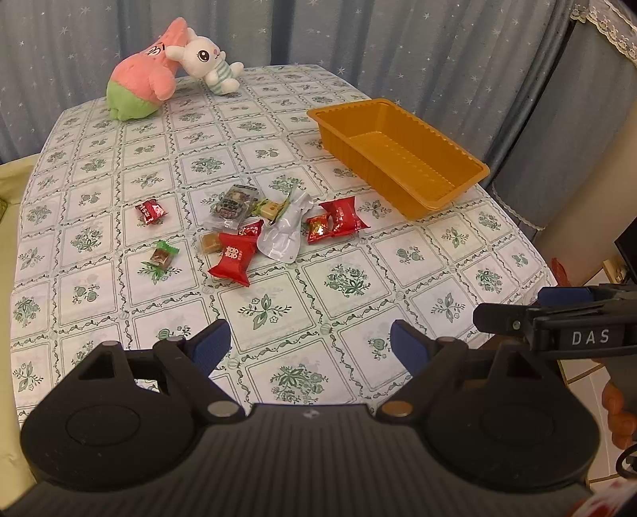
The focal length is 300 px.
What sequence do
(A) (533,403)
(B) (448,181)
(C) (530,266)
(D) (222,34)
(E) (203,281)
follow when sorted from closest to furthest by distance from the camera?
(A) (533,403), (E) (203,281), (C) (530,266), (B) (448,181), (D) (222,34)

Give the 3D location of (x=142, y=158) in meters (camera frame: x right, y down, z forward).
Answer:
(-0.283, -0.157, 0.426)

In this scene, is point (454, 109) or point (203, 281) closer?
point (203, 281)

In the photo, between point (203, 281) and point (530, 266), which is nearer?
point (203, 281)

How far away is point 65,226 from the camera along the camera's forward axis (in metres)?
0.325

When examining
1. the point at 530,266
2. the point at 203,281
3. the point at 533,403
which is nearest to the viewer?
the point at 533,403

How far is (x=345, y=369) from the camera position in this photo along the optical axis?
11.00 inches

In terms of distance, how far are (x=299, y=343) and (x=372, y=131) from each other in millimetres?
463

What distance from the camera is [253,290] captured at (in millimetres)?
320

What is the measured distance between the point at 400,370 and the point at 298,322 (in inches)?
4.71

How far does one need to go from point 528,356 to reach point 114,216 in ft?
1.481

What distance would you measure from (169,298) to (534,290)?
1.739 ft

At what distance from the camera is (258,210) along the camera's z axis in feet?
1.266

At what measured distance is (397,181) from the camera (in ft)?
1.224

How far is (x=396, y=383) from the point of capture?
0.273m

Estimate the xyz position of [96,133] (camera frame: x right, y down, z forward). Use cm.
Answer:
(-44.7, -24.8, 46.7)

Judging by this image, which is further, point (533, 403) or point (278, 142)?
point (278, 142)

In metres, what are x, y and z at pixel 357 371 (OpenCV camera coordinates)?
(0.048, 0.120, 0.280)

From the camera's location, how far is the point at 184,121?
1.666ft

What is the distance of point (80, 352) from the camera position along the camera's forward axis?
235 mm

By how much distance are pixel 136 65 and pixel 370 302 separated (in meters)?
0.601

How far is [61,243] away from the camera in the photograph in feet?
1.011

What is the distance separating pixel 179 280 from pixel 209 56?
0.494 meters
